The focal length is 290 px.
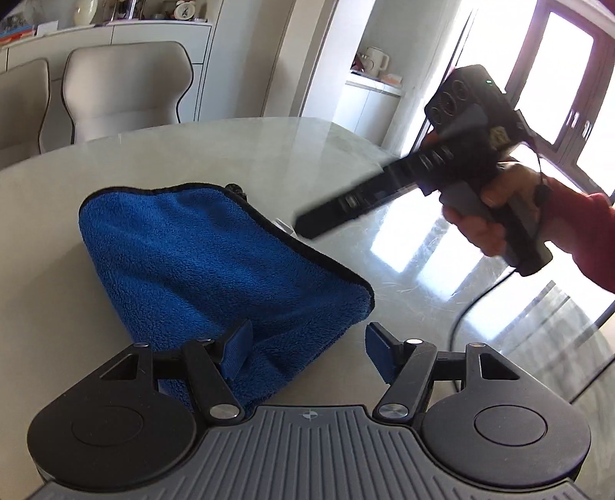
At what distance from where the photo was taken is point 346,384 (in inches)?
6.50

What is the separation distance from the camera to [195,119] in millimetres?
1126

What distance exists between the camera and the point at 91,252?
15.1 cm

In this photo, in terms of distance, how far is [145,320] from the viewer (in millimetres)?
139

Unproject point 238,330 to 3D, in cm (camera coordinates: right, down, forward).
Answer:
(-2.8, 2.8, 11.2)

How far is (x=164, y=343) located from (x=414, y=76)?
233.1 cm

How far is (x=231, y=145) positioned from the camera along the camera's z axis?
0.382 meters

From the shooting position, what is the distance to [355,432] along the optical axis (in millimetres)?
55

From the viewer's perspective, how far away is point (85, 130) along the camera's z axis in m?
0.623

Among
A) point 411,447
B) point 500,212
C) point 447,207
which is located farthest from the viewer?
point 447,207

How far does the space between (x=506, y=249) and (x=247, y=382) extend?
22.3 cm

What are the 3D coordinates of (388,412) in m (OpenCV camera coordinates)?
(0.020, 0.037, 0.061)

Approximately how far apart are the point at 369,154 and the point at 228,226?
1.306 feet

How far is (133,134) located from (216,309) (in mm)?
344

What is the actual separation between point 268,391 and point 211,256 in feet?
0.339

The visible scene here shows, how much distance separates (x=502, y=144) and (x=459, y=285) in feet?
0.558

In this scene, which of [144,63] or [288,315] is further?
[144,63]

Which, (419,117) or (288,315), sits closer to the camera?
(288,315)

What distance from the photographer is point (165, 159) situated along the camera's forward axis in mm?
308

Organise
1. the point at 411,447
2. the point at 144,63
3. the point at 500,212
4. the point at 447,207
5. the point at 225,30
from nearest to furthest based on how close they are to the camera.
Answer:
the point at 411,447
the point at 500,212
the point at 447,207
the point at 144,63
the point at 225,30

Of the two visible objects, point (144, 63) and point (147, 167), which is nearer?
point (147, 167)

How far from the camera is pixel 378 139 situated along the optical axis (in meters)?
2.113

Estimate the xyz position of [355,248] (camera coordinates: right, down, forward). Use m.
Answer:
(0.047, -0.012, 0.277)
